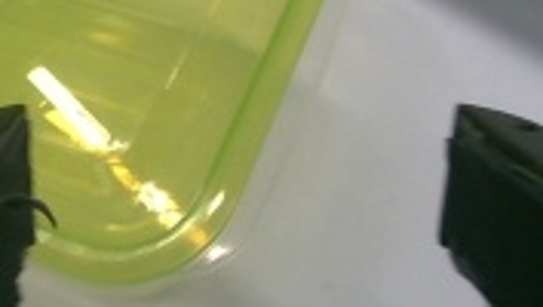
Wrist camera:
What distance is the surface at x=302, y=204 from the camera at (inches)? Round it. 7
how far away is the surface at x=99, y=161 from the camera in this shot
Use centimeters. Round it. 18
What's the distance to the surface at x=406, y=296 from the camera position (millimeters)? 169
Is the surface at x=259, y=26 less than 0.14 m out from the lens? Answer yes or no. No.
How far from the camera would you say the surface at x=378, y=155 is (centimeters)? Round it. 19
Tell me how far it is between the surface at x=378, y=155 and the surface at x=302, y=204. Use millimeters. 26
